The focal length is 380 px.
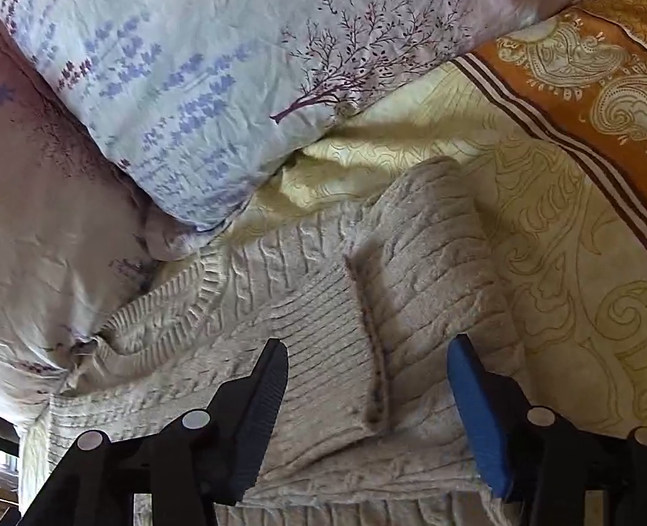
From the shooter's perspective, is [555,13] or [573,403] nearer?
[573,403]

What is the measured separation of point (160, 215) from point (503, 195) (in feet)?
0.926

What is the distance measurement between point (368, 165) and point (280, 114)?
0.220ft

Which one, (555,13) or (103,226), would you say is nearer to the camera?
(555,13)

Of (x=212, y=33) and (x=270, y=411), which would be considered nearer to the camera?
(x=270, y=411)

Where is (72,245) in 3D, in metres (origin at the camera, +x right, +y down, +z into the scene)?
(-0.216, -0.013, 0.271)

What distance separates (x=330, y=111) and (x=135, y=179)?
0.520 ft

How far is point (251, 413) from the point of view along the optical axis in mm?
86

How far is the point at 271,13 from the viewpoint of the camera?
17.2cm

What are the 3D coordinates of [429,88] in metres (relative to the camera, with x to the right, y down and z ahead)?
(0.068, -0.117, 0.225)

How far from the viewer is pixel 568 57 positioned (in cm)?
17.1

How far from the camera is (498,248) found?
6.34 inches

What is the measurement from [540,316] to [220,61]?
0.214 metres

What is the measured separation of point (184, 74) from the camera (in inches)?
7.72

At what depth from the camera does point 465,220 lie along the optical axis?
0.151 meters

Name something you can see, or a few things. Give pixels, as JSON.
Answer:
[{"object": "ribbed collar", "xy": [166, 305]}]

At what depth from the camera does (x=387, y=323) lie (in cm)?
15.7

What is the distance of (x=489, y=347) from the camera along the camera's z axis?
4.87 inches
